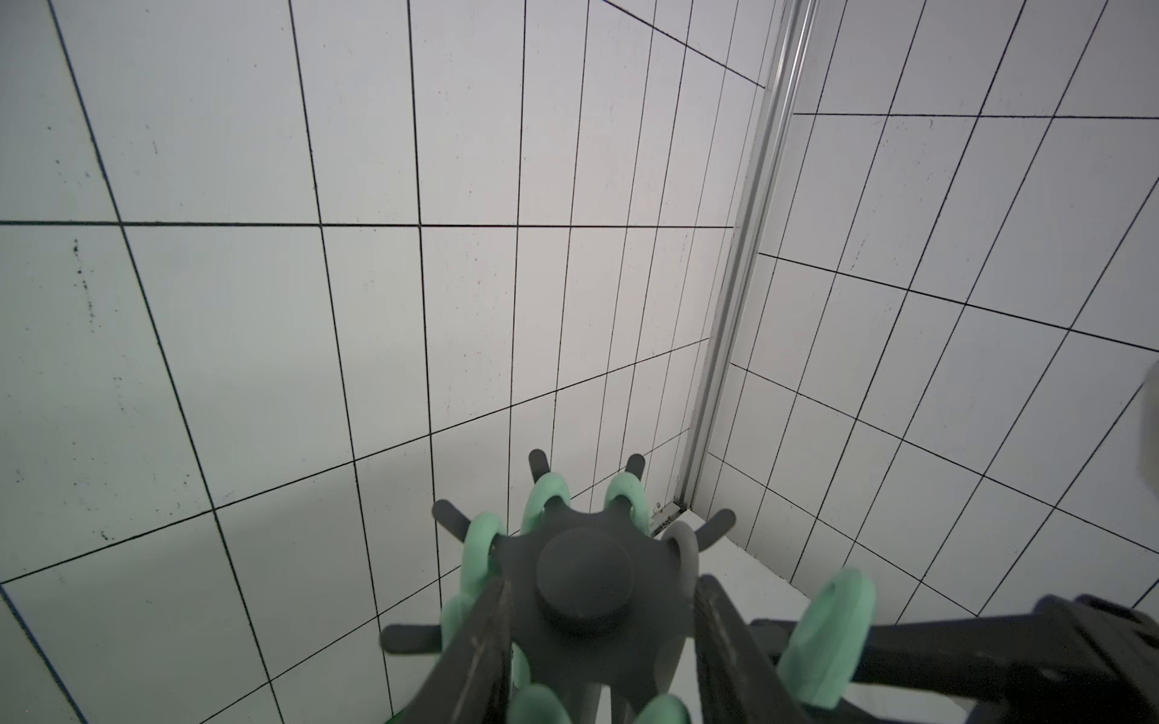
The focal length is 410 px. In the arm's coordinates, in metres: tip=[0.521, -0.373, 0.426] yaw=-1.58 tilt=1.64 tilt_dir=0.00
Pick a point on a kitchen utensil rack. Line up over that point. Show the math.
Kitchen utensil rack: pixel (587, 580)
Going straight down, the gripper lands at: (599, 593)
Error right in the picture ≈ -0.003 m
Error up in the picture ≈ 0.003 m
Picture right, in the arm's axes = (cos(yaw), sin(yaw)) = (cos(-1.58), sin(-1.58)) = (-0.009, -1.000)
Picture up, in the arm's axes = (-sin(yaw), cos(yaw)) = (1.000, -0.009)
Move = error right * picture right + error up * picture up = -0.003 * (-0.009, -1.000) + 0.003 * (1.000, -0.009) = (0.003, 0.003) m
Target = tip + move = (0.521, -0.373) + (0.003, 0.003) = (0.524, -0.370) m
Distance to move = sqrt(0.003^2 + 0.003^2) = 0.004 m
Lined up before the move (within 0.02 m)? 0.004 < 0.02, so yes
